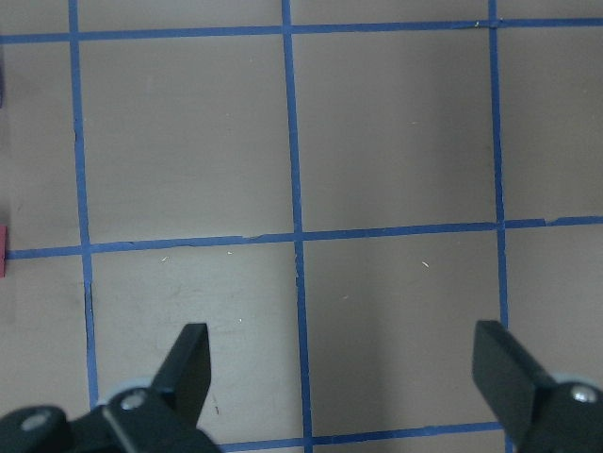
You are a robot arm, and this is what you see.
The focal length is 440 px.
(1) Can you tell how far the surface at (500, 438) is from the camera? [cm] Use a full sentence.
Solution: The surface at (500, 438) lies at roughly 52.4 centimetres from the camera.
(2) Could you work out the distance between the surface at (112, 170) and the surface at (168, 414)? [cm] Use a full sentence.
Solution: Between the surface at (112, 170) and the surface at (168, 414), the distance is 45.7 centimetres.
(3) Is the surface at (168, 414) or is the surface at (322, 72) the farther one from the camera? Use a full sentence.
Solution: Seen from the camera, of the surface at (168, 414) and the surface at (322, 72) the further one is the surface at (322, 72).
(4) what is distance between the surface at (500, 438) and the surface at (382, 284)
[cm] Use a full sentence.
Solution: The distance from the surface at (500, 438) to the surface at (382, 284) is 23.4 centimetres.
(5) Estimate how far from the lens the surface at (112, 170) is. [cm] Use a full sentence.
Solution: The camera is separated from the surface at (112, 170) by 49.6 centimetres.
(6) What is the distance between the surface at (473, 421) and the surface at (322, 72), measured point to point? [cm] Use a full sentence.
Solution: A string stretched from the surface at (473, 421) to the surface at (322, 72) would measure 44.6 centimetres.
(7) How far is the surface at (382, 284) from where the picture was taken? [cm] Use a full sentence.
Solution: The surface at (382, 284) appears at a camera distance of 51.4 centimetres.
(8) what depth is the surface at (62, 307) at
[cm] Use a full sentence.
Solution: The surface at (62, 307) appears at a camera distance of 49.4 centimetres.
